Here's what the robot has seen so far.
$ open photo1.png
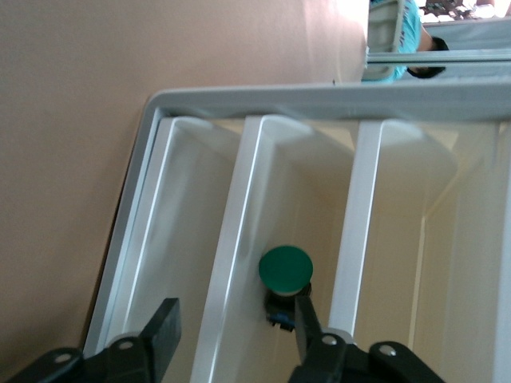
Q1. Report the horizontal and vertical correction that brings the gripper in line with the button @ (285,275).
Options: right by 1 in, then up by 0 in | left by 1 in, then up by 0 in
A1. right by 1 in, then up by 0 in

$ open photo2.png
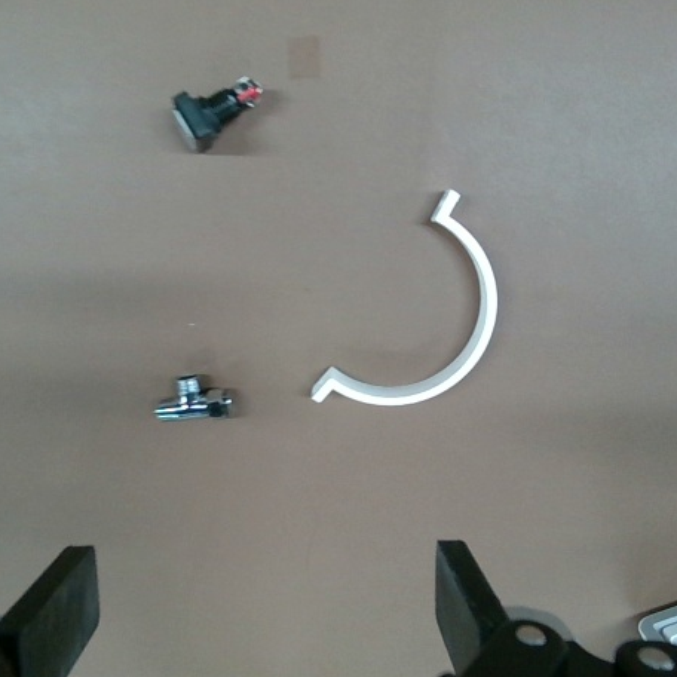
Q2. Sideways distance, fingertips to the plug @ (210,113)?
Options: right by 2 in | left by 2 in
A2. left by 2 in

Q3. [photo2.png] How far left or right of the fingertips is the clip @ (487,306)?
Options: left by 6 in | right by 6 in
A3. right by 6 in

